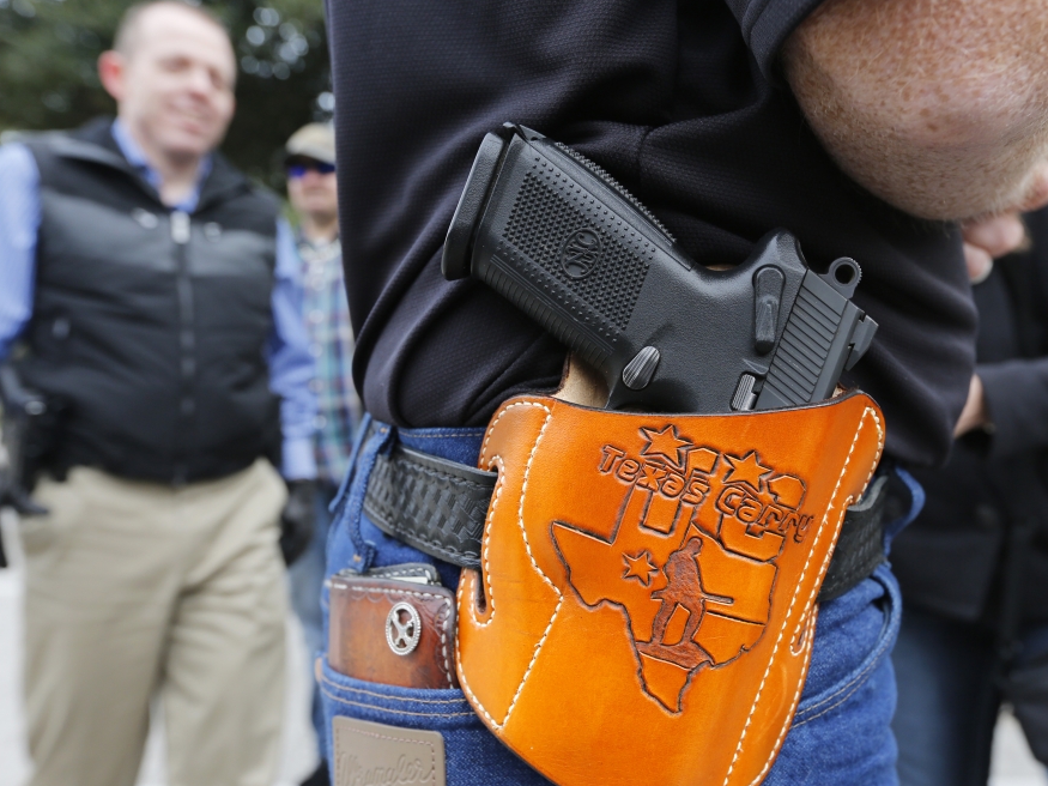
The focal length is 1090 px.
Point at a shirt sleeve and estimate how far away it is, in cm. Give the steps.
Position in the image: (292, 361)
Edge pixels: (280, 218), (300, 477)
Size in the image = √((300 - 280)² + (477 - 218)²) = 260 px
Physical size ≈ 45.0 cm
Depth = focal length · physical size / size in the image = 1090 · 45.0 / 260 = 188.7 cm
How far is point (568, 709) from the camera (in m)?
0.647
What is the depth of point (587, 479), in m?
0.649
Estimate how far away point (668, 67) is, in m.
0.679
